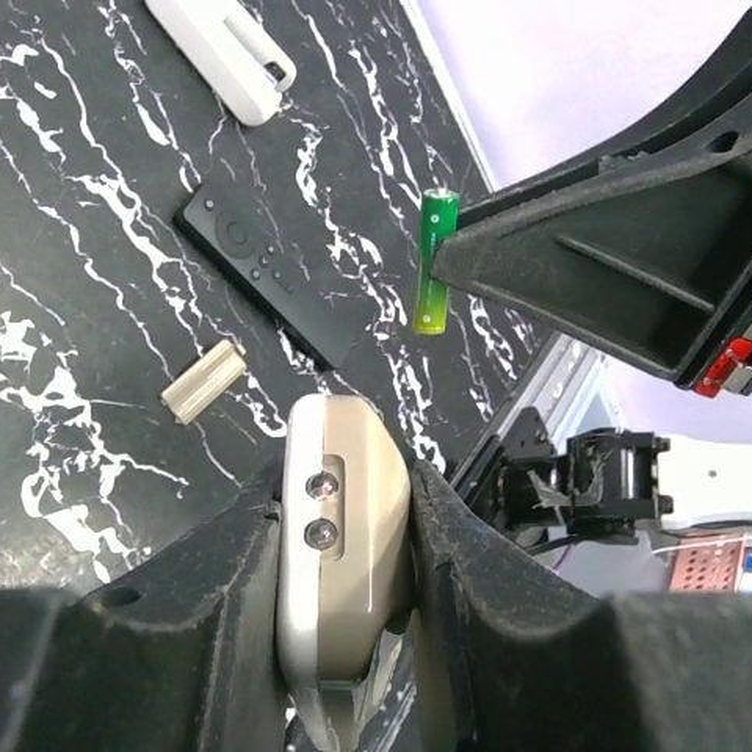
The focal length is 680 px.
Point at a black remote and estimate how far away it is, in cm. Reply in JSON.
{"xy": [220, 227], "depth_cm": 41.8}
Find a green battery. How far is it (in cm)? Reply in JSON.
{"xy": [441, 199], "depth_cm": 18.9}
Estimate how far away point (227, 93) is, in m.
0.446
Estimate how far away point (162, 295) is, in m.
0.396
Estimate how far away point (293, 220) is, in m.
0.484
